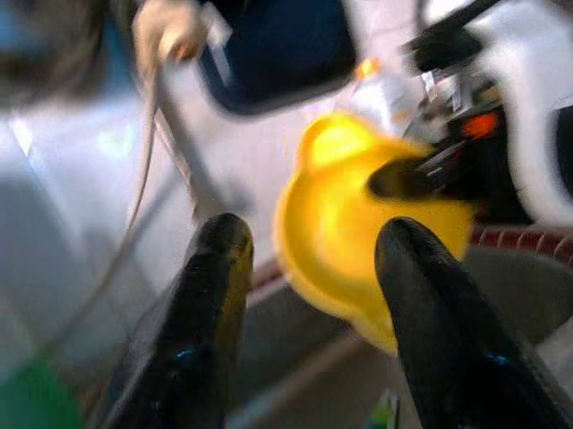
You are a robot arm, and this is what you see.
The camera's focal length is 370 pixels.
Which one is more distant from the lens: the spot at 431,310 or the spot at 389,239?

I'd go with the spot at 389,239.

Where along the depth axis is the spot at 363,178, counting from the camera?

Roughly 21.6 cm from the viewpoint.

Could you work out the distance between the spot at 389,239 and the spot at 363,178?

My estimate is 12.9 cm.

